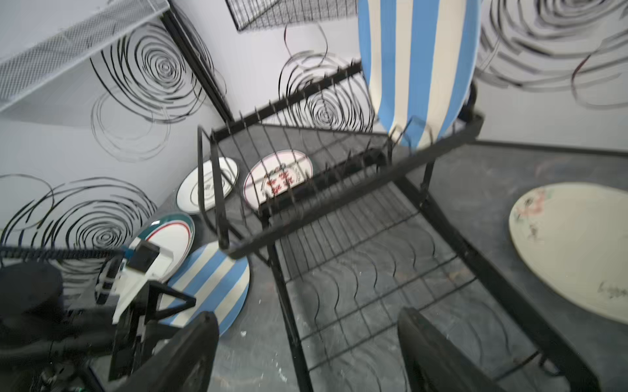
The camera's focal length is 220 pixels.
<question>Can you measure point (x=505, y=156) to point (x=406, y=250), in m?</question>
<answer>About 0.294 m.</answer>
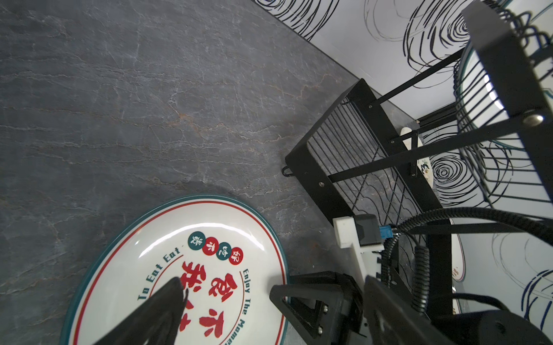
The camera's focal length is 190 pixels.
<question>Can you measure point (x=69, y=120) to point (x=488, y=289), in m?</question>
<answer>About 1.013 m.</answer>
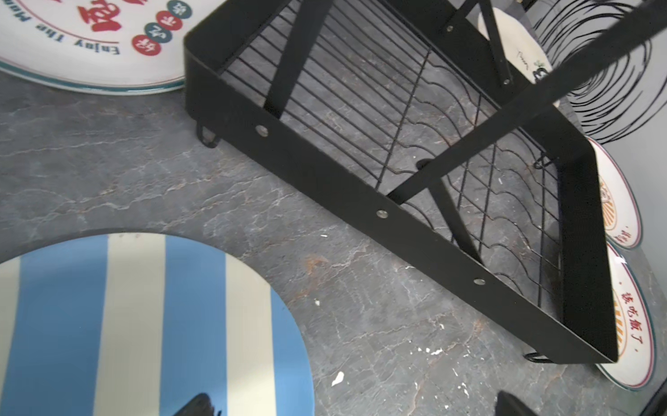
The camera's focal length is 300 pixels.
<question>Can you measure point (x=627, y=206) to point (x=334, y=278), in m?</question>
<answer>About 0.584 m.</answer>
